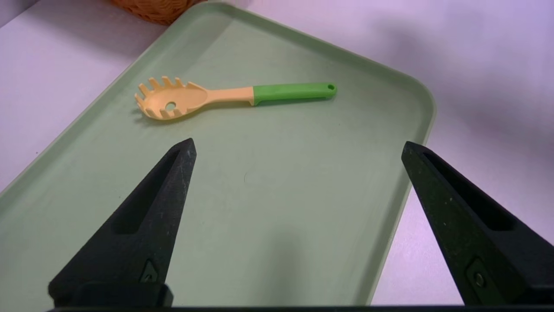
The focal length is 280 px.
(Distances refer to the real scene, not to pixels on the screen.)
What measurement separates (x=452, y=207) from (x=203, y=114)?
0.696ft

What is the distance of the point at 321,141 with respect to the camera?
24.3 cm

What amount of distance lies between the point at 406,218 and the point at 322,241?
0.070 meters

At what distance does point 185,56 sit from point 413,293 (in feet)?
0.941

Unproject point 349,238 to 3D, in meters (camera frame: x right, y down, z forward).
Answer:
(0.054, 0.061, 0.209)

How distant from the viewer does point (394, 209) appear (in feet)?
0.714

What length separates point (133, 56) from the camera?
0.929 ft

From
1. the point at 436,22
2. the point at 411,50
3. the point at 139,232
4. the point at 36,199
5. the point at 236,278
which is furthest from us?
the point at 436,22

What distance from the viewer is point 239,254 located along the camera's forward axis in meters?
0.202

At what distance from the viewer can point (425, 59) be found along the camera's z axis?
29.0 cm

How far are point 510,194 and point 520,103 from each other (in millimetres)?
101

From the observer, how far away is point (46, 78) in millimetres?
270

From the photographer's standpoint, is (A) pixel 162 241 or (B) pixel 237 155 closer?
(A) pixel 162 241

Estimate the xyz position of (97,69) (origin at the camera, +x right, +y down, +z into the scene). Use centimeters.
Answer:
(-17.9, -8.8, 27.6)

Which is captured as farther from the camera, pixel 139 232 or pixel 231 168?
pixel 231 168

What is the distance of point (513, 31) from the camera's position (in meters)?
0.309

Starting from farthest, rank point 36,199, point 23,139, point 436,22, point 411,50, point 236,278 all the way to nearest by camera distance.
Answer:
1. point 436,22
2. point 411,50
3. point 23,139
4. point 36,199
5. point 236,278

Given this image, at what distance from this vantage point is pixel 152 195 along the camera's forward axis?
3.48 inches

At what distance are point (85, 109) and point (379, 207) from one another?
260mm

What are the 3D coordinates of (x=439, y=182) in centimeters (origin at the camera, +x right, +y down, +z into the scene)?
(5.5, 0.8, 9.4)

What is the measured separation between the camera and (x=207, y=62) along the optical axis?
278 millimetres

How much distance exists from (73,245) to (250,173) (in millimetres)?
140

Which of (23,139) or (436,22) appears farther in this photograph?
(436,22)
